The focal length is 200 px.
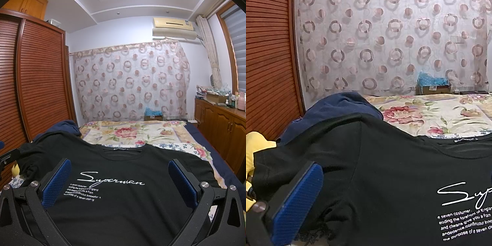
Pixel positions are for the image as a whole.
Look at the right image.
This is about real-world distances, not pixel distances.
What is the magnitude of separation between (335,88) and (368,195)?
204.1 cm

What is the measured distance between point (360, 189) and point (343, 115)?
15.9 cm

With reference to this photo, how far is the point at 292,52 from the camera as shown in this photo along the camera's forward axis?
119.8cm

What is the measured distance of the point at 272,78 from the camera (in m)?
0.989

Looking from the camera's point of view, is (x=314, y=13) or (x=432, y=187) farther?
(x=314, y=13)

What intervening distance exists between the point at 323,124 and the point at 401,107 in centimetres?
109.9

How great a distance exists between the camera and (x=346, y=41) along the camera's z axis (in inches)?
79.27

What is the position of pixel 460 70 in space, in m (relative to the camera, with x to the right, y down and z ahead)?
(0.996, -0.582, 2.008)

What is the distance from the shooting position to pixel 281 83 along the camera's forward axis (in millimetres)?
1085

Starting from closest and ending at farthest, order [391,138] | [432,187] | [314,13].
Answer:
[432,187], [391,138], [314,13]

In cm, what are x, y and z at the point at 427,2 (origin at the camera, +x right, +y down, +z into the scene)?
(56.6, -125.9, 176.8)

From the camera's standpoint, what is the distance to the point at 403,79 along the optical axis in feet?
7.010

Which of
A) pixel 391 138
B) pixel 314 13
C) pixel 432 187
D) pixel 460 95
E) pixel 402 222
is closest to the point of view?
pixel 402 222

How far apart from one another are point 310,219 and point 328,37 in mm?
2077

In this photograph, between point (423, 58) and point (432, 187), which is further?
point (423, 58)

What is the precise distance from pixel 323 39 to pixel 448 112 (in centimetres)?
153.1

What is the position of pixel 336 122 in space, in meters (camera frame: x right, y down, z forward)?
(-0.057, -0.001, 0.347)

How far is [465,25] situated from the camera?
5.912 ft

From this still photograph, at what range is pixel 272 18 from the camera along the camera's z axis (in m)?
0.909

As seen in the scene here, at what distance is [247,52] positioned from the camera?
755 millimetres

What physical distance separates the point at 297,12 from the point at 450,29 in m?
1.701

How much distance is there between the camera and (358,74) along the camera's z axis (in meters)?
2.146

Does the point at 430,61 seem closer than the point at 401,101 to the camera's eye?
No
